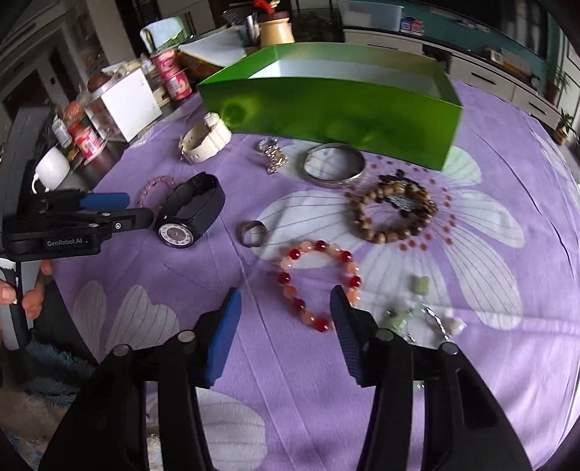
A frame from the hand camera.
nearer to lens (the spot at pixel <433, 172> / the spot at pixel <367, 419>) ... the spot at pixel <367, 419>
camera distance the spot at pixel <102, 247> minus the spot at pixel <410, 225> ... 4.1 cm
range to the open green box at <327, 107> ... 18.4 cm
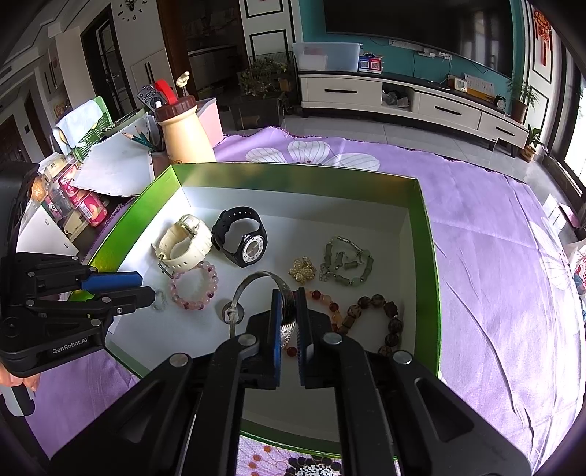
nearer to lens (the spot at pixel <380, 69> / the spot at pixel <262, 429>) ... the spot at pixel <262, 429>
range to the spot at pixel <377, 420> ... 3.9 cm
